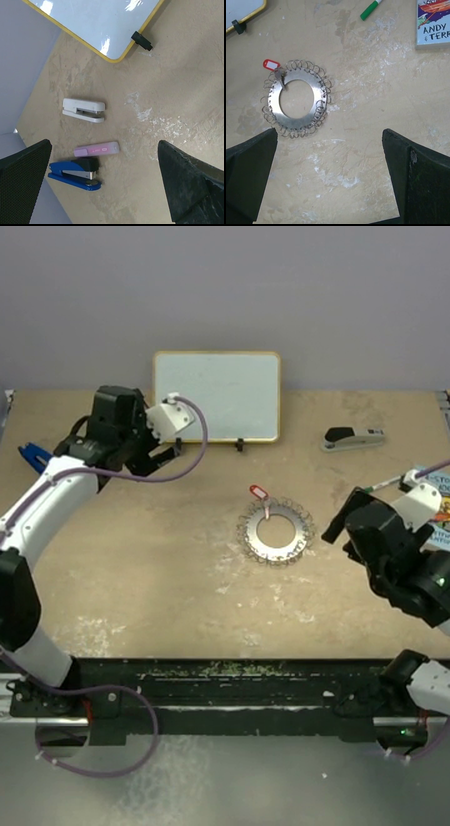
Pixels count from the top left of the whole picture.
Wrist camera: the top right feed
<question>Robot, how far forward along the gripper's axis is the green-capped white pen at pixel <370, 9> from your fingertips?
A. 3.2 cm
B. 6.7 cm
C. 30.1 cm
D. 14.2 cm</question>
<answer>C. 30.1 cm</answer>
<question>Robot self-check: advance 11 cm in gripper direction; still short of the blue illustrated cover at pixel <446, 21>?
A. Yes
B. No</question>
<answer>A. Yes</answer>
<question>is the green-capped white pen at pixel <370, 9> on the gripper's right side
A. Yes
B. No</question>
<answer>A. Yes</answer>
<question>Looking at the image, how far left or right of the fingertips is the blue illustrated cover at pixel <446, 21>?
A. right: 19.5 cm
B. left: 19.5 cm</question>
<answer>A. right: 19.5 cm</answer>
